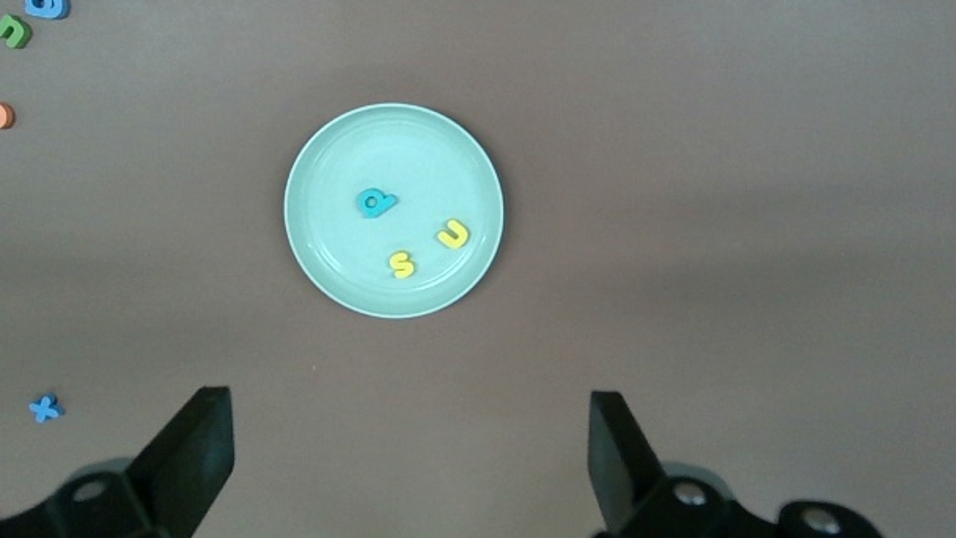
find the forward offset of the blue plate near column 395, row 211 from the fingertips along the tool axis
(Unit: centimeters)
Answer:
About 40.8 centimeters.
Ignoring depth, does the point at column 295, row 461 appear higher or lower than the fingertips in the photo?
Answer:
Lower.
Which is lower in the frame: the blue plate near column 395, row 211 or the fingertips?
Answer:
The fingertips.
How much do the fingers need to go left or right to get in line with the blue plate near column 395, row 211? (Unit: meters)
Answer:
0.043 meters left.
